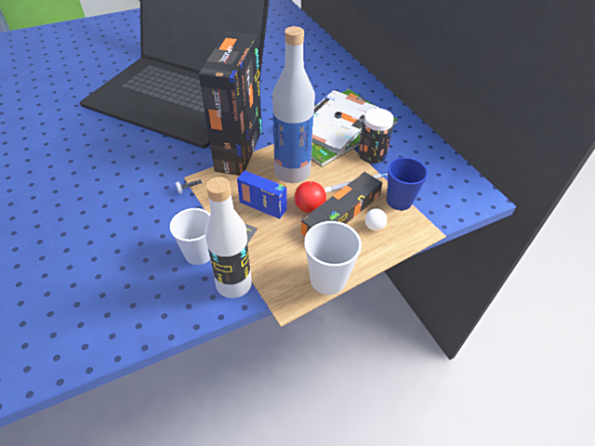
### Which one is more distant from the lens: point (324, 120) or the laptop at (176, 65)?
laptop at (176, 65)

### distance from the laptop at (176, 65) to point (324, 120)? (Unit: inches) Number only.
17.9

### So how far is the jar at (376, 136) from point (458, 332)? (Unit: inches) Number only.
32.6

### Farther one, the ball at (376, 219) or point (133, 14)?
point (133, 14)

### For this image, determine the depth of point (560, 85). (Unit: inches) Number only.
33.2

